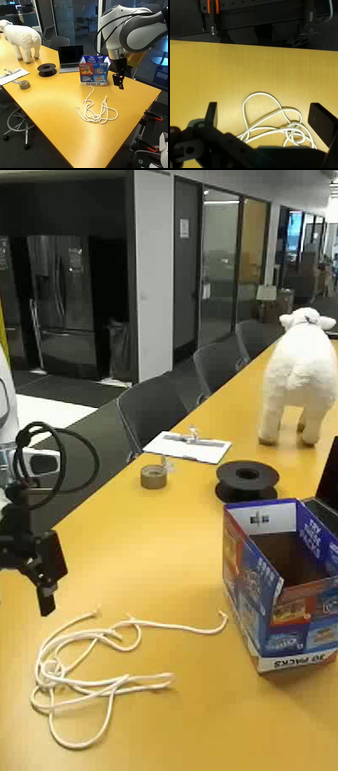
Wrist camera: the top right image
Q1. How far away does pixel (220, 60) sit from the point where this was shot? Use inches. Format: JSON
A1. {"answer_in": 19.0}

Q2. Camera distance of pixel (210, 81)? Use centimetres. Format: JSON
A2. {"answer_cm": 49.2}

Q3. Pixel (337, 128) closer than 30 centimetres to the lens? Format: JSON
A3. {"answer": true}

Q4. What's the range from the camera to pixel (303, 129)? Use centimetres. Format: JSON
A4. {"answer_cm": 46.9}

